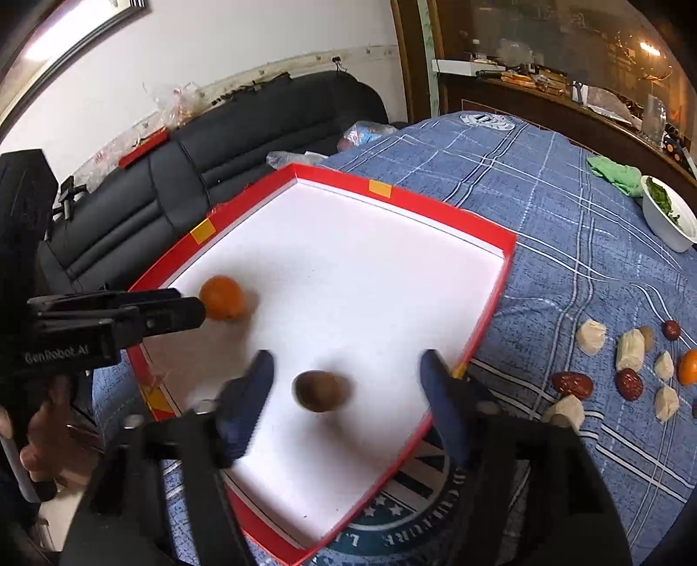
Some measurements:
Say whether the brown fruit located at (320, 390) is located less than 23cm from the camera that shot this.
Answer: yes
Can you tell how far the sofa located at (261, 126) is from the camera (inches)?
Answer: approximately 33.0in
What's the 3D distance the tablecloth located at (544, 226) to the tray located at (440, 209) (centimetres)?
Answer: approximately 11.8cm
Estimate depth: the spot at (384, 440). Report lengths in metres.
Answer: approximately 0.120m
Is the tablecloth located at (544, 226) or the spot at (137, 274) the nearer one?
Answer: the tablecloth located at (544, 226)
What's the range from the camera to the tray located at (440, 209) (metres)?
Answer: approximately 0.203m
